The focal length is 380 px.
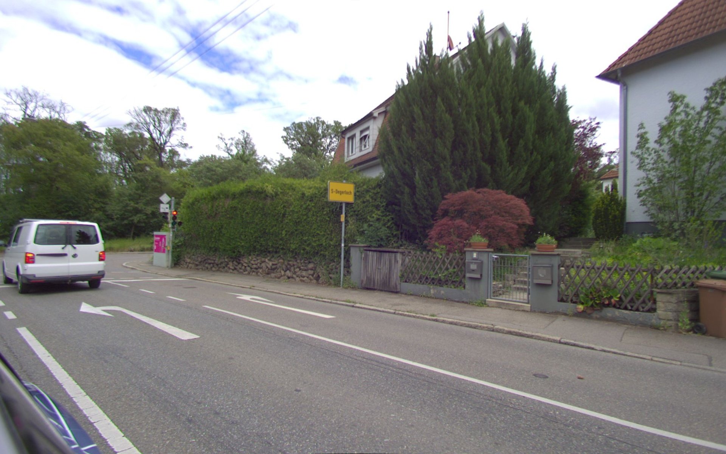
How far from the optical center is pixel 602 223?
1331 centimetres

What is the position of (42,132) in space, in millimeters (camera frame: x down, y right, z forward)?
(-9290, -32484, 38889)

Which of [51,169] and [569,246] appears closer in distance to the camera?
[569,246]

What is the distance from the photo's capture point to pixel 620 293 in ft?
23.4

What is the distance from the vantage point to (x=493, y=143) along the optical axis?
38.7 feet

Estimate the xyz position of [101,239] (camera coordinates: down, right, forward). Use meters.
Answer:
(0.38, -7.43, 10.95)

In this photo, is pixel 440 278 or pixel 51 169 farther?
pixel 51 169

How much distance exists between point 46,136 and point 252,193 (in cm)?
3787

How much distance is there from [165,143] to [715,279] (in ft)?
239

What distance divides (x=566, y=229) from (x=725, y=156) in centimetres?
494

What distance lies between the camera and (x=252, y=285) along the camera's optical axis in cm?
1258

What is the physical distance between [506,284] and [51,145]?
4832 centimetres

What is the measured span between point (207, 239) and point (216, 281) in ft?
13.8

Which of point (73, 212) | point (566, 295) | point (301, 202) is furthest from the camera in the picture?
point (73, 212)

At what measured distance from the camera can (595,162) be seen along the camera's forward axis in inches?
620

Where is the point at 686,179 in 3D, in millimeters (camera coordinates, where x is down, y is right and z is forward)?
(-1418, 10381, 11896)

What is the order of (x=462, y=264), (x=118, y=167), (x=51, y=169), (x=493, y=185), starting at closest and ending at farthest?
(x=462, y=264), (x=493, y=185), (x=51, y=169), (x=118, y=167)

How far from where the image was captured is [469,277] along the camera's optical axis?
9.20m

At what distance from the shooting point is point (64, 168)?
3840cm

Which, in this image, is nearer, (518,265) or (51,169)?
(518,265)

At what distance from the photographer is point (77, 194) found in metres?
41.2

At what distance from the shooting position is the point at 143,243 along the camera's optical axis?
1637 inches

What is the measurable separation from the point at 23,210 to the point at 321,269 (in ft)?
146
